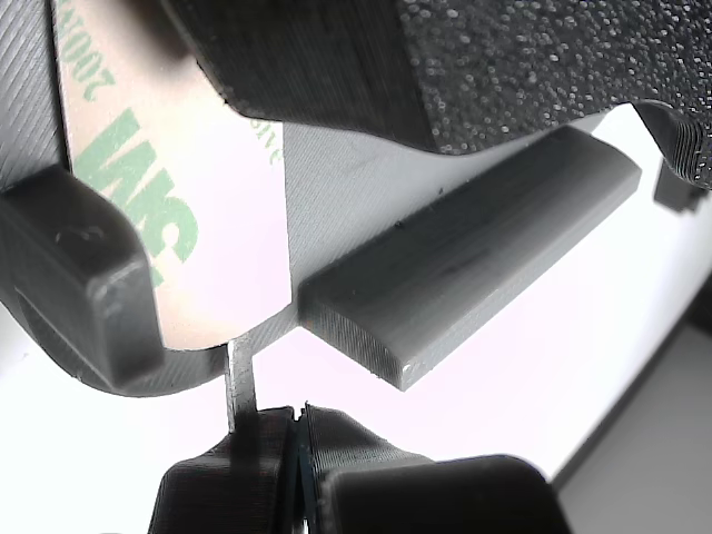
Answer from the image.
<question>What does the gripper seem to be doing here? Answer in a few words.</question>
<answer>Gripping or peeling a backing tab</answer>
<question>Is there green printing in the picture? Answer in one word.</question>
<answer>Yes</answer>
<question>Out of the raised grey bar @ (467, 257) and the point at (129, 58), which is closer in?</question>
<answer>the point at (129, 58)</answer>
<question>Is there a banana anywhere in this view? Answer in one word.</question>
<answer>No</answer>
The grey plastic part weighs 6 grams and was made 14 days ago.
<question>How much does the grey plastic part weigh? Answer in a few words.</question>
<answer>6 grams</answer>
